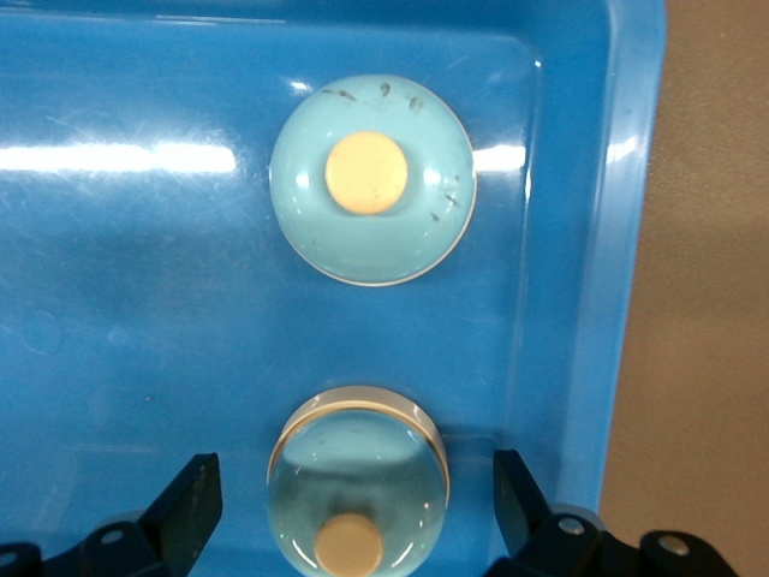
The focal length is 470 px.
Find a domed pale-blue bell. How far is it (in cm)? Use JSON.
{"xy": [374, 179], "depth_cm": 11.2}
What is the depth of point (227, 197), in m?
0.157
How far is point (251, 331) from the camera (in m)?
0.165
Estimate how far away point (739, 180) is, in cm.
15.2
